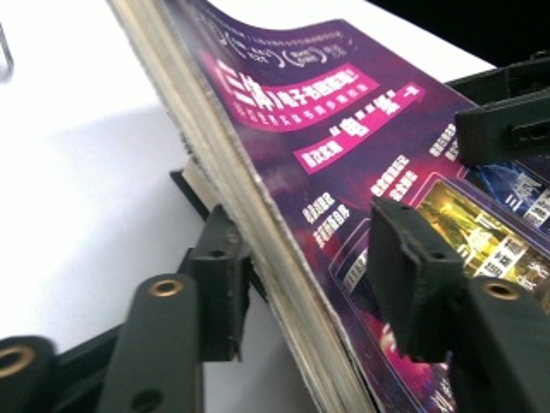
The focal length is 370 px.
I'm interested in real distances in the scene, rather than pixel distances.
Report the point-to-point distance between the spot at (298, 198) and the spot at (212, 128). Use a full sentence.
Measured in 3D, the distance from the spot at (298, 198) to the spot at (212, 128) is 56 millimeters.
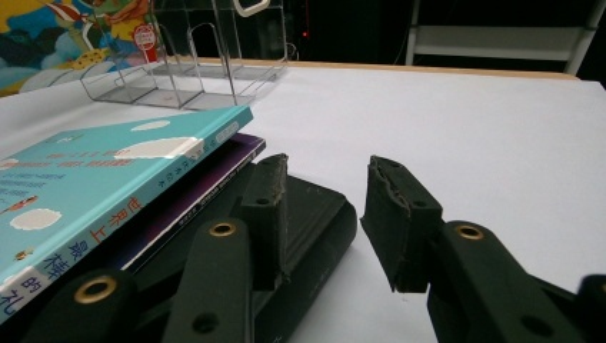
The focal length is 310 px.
Report the point-to-point distance between the thinner book at (215, 187) and the spot at (556, 282). Use a full sentence.
Measured in 3D, the distance from the thinner book at (215, 187) to the spot at (556, 282) is 190 millimeters.
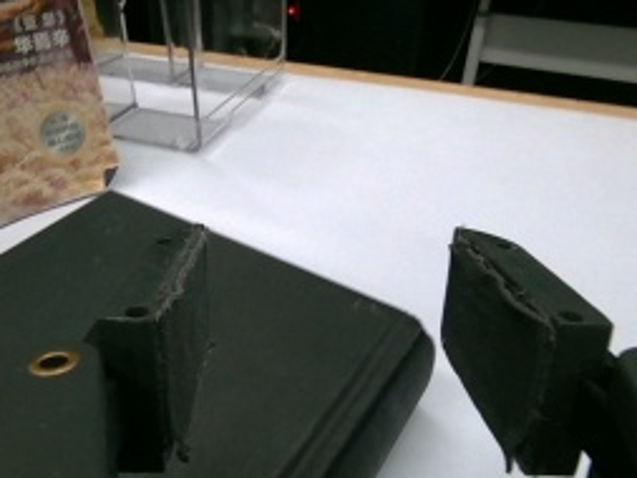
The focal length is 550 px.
Report the point-to-point distance between the spot at (608, 469) and the spot at (290, 69). Use a full sentence.
Measured in 3D, the distance from the spot at (608, 469) to the spot at (290, 69) is 449 millimeters.
